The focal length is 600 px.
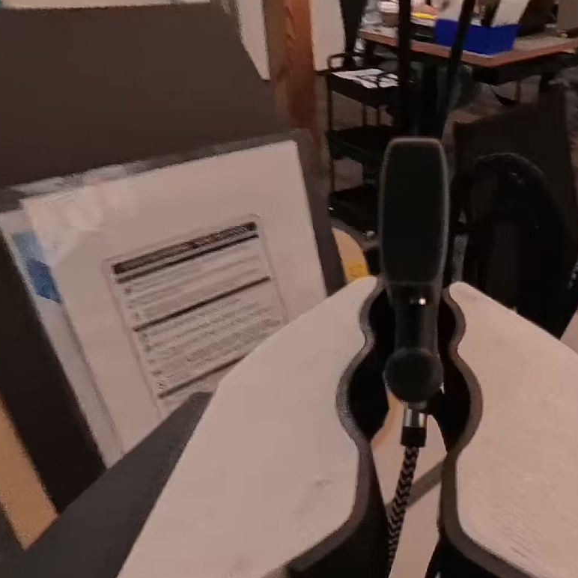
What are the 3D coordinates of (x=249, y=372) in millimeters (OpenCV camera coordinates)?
(-5, 14, 102)

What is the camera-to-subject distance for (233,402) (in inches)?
3.75

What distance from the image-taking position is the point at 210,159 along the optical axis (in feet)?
1.612

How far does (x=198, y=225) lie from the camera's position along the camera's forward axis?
1.619ft

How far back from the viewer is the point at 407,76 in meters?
2.075

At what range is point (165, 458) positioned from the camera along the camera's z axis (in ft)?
0.286

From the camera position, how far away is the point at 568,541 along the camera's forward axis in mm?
63

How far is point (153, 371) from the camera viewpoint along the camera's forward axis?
0.486m

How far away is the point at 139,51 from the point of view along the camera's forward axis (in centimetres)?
53.5

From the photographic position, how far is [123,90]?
20.32 inches
